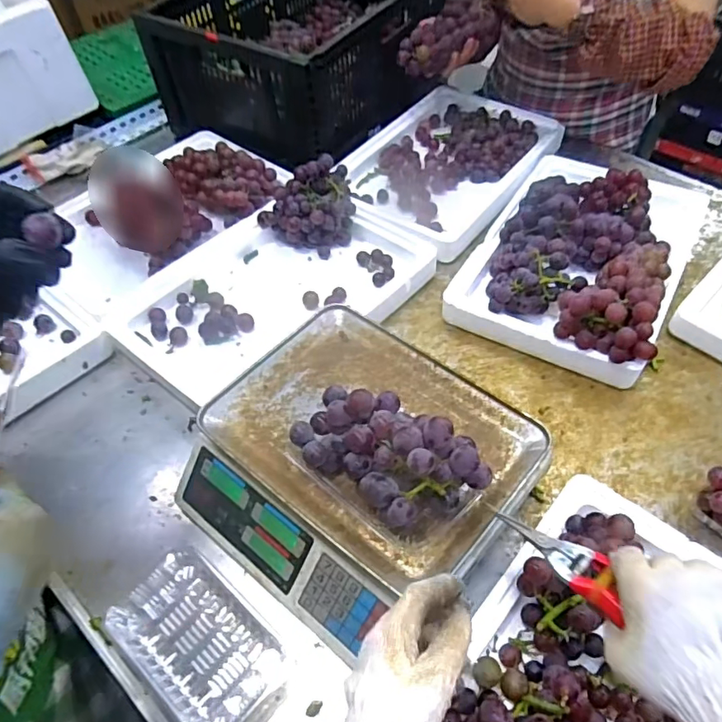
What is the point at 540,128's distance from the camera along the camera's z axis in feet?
3.703

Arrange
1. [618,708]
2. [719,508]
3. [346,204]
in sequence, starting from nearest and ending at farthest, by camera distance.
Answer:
1. [618,708]
2. [719,508]
3. [346,204]

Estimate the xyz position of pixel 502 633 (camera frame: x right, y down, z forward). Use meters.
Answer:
(0.147, 0.285, 0.509)

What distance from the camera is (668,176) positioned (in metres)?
1.084

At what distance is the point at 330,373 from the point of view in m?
0.637

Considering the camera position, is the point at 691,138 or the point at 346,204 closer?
the point at 346,204

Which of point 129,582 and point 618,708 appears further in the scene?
point 129,582

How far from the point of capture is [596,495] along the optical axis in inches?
22.85

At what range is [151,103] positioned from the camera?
1333 mm

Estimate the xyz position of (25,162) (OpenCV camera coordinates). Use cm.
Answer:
(-67.4, -39.1, 115.9)

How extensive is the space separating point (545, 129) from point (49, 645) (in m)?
1.207

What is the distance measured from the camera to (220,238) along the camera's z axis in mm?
977

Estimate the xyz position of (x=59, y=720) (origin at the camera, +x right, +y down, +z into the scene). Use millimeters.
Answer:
(-334, 401, 555)

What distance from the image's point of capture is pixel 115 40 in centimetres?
156.0

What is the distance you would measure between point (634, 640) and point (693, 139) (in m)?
2.047

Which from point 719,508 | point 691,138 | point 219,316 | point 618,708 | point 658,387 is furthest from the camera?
point 691,138

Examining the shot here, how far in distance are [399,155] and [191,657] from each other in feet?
3.235

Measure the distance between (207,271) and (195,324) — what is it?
128mm

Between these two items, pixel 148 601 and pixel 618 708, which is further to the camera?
pixel 148 601

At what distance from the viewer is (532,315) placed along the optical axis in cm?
81.6

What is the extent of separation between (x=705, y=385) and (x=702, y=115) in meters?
1.509

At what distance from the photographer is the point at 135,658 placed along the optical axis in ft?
1.696

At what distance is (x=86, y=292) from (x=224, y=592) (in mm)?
573
